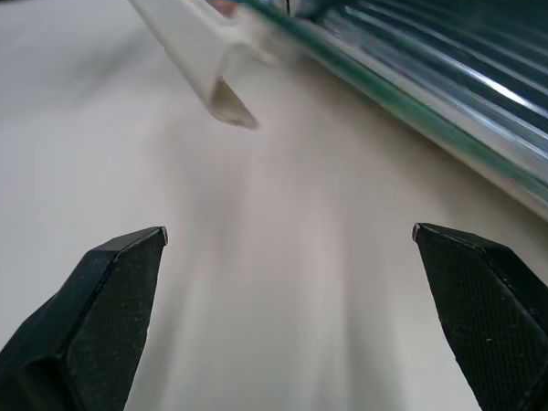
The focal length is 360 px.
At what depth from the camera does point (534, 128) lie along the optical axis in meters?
0.184

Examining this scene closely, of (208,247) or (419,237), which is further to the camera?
(208,247)

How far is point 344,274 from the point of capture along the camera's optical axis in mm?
172

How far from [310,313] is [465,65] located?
7.11 inches

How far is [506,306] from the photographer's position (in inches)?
2.54

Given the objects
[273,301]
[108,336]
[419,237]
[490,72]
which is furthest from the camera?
[490,72]

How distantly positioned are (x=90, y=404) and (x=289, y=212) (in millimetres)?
149

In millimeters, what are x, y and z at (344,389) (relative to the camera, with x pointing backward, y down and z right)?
(-138, 71, 27)

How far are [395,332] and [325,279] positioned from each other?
38 mm

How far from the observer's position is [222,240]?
0.629ft

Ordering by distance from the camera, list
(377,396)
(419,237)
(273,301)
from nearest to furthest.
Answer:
(419,237) < (377,396) < (273,301)

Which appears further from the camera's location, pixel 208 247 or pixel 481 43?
pixel 481 43

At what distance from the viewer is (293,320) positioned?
0.160 m

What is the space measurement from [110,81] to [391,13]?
24.4 cm

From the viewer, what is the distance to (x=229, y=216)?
7.95 inches

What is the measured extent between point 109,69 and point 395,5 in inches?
10.21

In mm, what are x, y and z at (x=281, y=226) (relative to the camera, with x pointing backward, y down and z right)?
(-195, 11, 4)

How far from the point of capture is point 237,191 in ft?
0.706

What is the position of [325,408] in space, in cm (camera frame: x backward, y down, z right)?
(-13.5, 7.6, 1.9)

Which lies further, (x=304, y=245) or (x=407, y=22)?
(x=407, y=22)

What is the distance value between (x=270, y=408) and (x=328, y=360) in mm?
29

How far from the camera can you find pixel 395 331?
15.0cm

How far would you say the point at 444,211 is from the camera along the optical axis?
0.605ft
